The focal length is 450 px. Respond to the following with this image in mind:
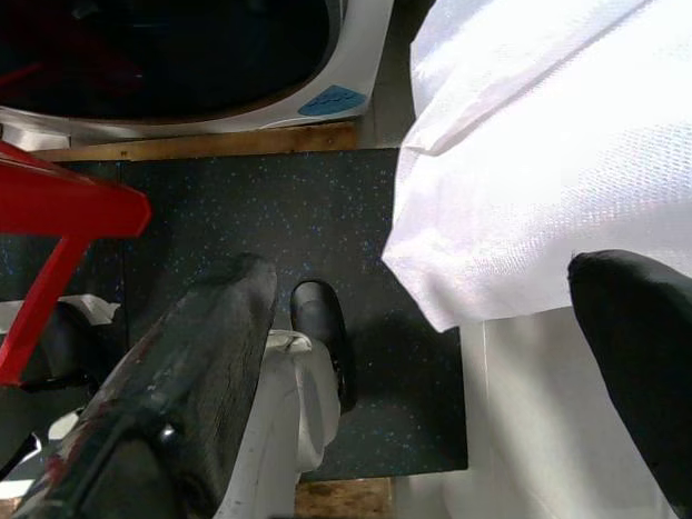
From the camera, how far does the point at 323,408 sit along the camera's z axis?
12.97 inches

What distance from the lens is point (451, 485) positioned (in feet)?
2.40

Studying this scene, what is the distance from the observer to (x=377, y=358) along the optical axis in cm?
64.2

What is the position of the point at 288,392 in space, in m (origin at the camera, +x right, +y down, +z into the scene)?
(-0.031, 0.073, 0.247)

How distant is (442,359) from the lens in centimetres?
64.1

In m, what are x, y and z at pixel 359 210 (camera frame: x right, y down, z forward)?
(0.020, -0.070, 0.639)

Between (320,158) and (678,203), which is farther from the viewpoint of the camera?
(320,158)

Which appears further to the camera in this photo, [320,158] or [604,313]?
[320,158]

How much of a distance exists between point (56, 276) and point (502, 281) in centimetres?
49.8

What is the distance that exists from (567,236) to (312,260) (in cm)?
51.6

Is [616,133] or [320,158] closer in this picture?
[616,133]

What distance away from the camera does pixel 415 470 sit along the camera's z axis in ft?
2.12

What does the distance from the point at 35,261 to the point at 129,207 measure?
0.20m

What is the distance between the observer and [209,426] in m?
0.06

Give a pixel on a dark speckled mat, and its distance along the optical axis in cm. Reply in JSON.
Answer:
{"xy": [304, 212], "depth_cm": 63.8}

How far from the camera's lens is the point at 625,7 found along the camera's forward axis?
0.12m

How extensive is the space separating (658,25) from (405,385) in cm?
58.3

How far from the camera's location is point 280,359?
0.28 m
